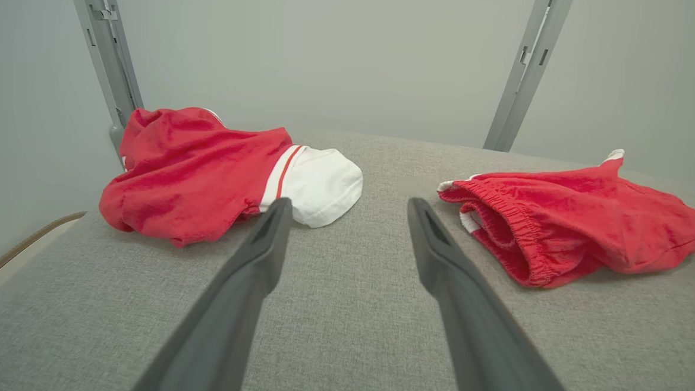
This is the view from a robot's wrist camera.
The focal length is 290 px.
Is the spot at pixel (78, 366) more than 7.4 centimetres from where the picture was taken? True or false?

true

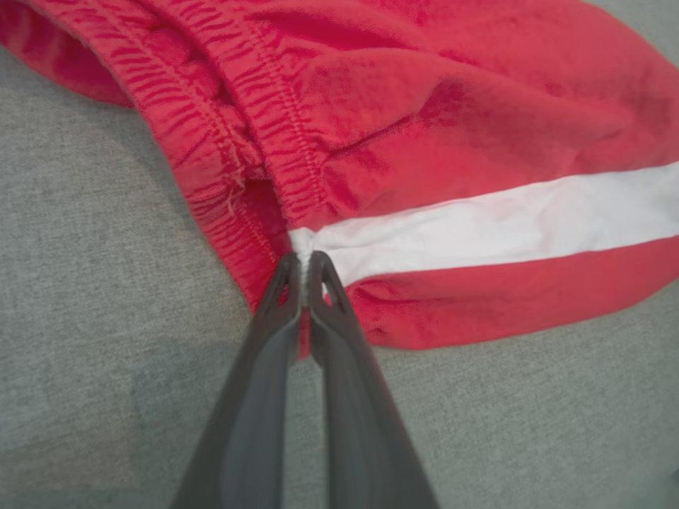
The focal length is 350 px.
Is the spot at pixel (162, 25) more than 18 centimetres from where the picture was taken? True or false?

false

